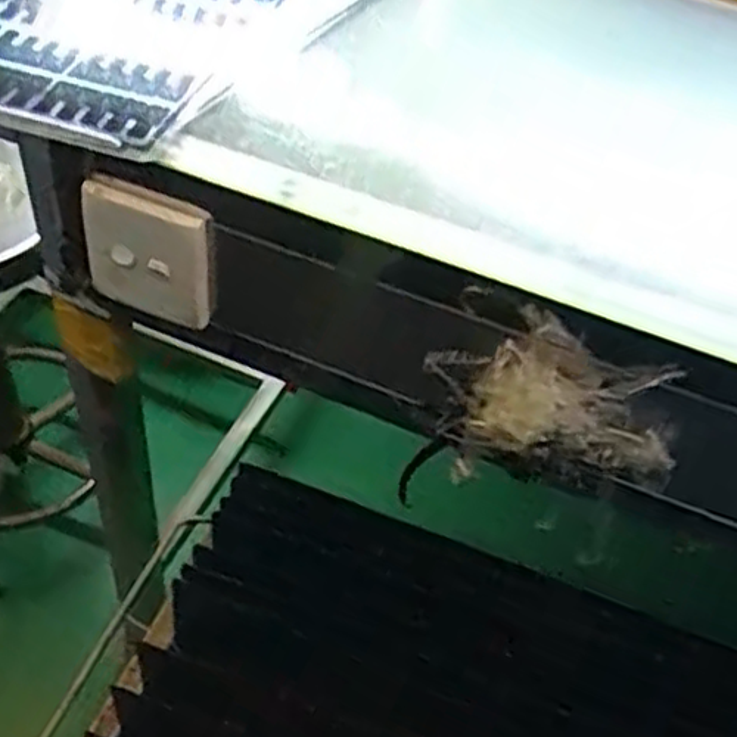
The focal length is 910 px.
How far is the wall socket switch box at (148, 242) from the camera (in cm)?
60.2
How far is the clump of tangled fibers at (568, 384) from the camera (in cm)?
53.7
